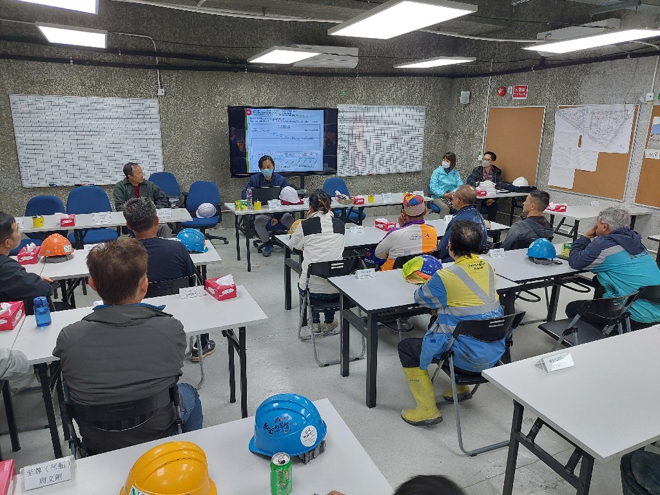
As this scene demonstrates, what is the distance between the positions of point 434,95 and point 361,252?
226 inches

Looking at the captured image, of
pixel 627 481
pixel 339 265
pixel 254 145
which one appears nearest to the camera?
pixel 627 481

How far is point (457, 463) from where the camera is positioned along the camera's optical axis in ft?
8.33

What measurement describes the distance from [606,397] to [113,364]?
6.44 feet

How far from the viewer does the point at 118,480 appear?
1.43 m

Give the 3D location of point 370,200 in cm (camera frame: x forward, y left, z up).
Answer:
(646, -59, 67)

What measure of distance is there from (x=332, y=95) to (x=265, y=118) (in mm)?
1486

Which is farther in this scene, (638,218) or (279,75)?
(279,75)

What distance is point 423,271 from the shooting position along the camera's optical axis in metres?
3.21

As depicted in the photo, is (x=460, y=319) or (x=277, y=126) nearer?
(x=460, y=319)

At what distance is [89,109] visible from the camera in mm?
6688

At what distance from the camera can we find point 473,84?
346 inches

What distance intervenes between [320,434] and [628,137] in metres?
6.74

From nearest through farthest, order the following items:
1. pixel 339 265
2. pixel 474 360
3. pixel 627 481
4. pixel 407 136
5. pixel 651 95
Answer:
1. pixel 627 481
2. pixel 474 360
3. pixel 339 265
4. pixel 651 95
5. pixel 407 136

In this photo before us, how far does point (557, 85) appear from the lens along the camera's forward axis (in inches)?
285

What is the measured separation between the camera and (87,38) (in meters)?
4.79

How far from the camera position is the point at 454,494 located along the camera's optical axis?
0.81m

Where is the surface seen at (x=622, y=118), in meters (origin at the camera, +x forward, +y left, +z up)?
(6.36, -4.13, 1.82)

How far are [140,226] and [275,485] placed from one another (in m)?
2.17

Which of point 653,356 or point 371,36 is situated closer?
point 653,356

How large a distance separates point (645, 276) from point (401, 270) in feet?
5.59

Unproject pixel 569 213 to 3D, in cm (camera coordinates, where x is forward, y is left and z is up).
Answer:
(611, -325, 47)

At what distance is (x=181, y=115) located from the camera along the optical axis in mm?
7238
